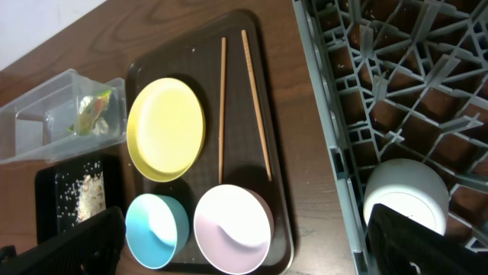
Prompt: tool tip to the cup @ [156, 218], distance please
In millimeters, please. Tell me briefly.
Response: Approximately 403 mm.

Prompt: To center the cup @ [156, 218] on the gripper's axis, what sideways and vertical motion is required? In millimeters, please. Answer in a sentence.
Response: Move 157 mm left and 250 mm down.

